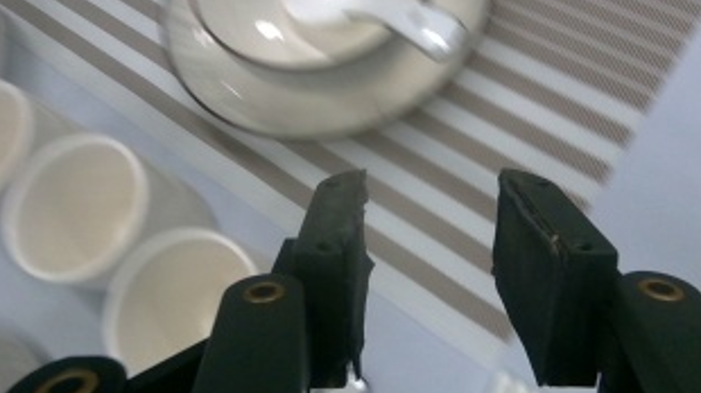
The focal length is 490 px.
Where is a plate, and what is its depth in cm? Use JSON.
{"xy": [335, 100], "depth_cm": 25.3}
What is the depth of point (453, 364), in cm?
22.7
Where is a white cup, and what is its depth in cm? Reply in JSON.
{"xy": [91, 202], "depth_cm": 23.7}
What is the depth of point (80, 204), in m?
0.23
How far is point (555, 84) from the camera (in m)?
0.26
